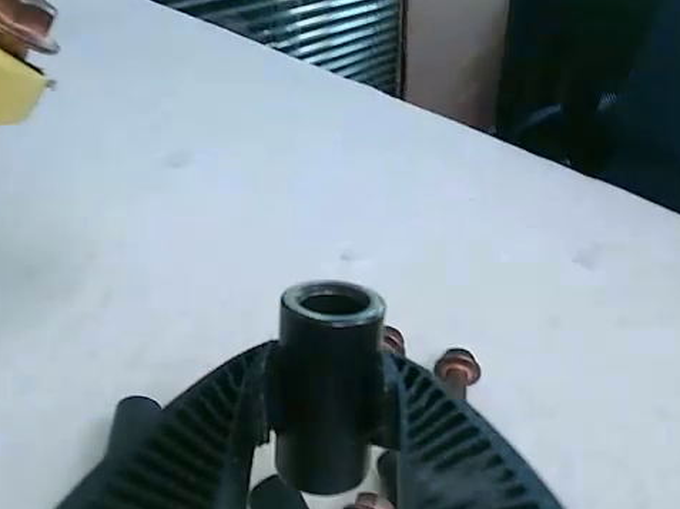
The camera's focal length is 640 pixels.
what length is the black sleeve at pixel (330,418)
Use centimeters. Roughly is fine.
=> 4 centimeters.
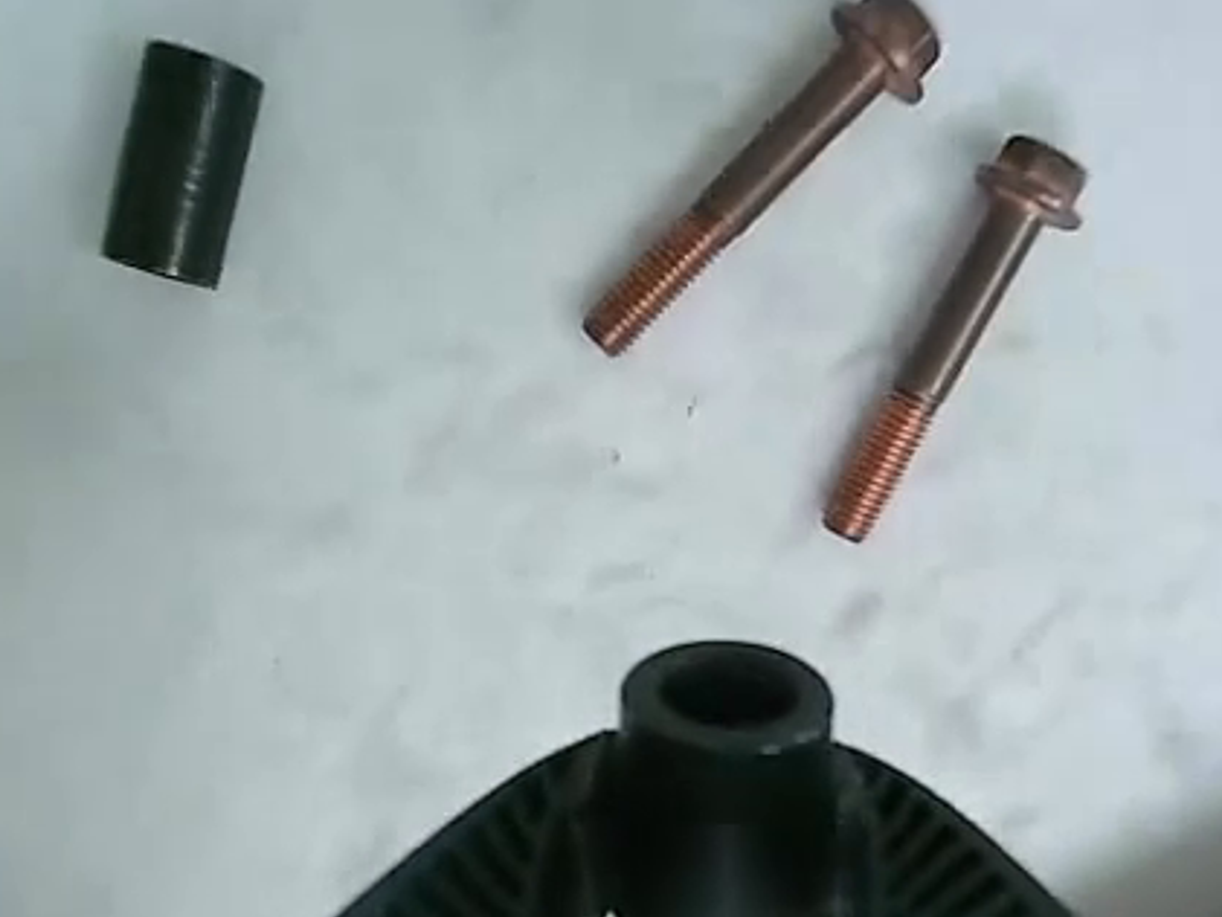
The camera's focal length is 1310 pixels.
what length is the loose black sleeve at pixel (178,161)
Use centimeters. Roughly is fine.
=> 3 centimeters.
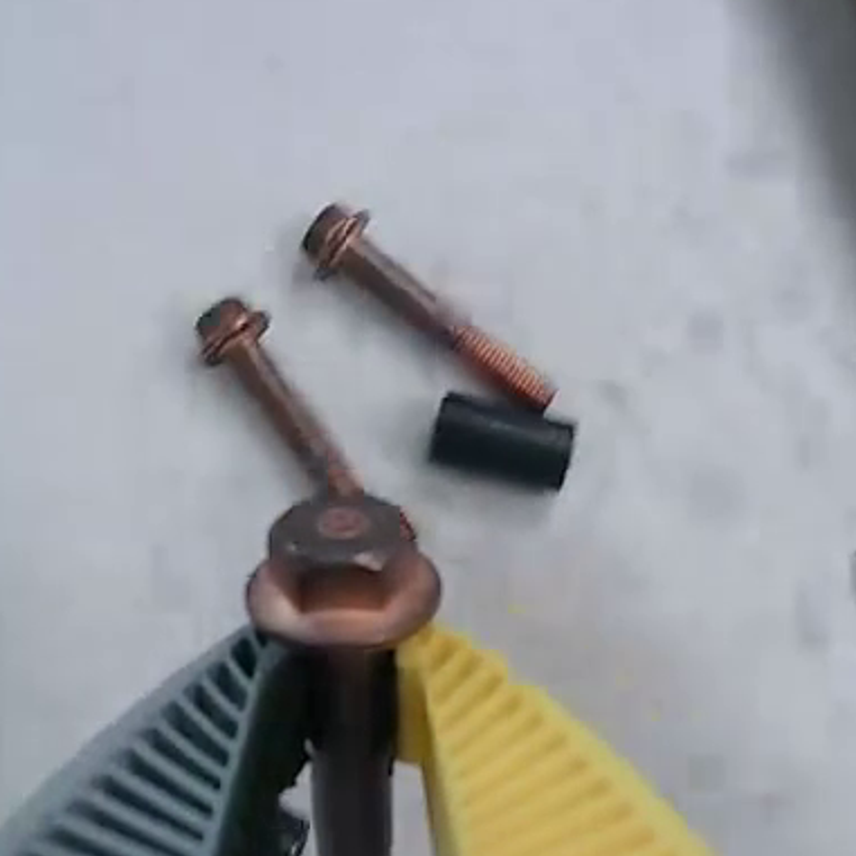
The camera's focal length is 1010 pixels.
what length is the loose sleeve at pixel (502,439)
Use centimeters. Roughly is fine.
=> 3 centimeters.
